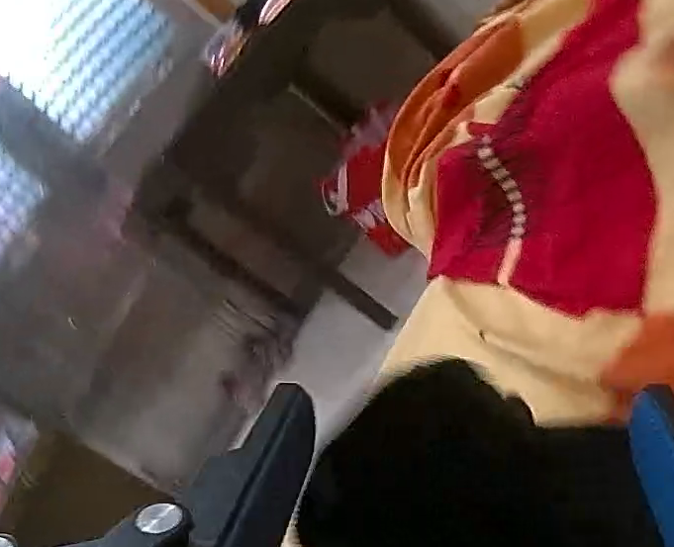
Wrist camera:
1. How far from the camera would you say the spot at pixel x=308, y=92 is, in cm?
240 centimetres
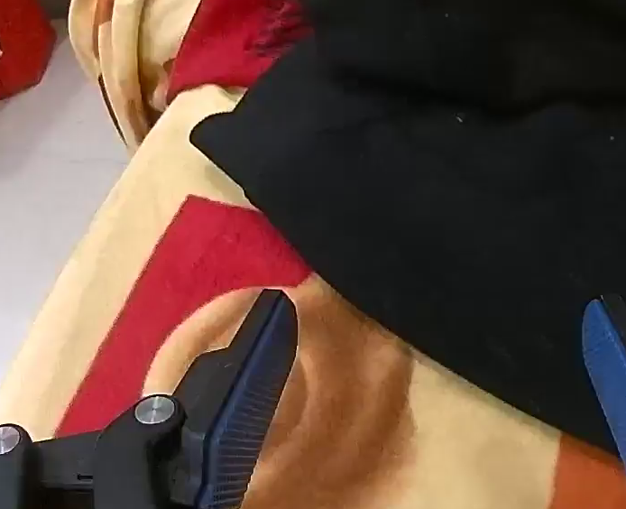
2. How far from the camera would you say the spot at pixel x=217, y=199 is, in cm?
26 centimetres
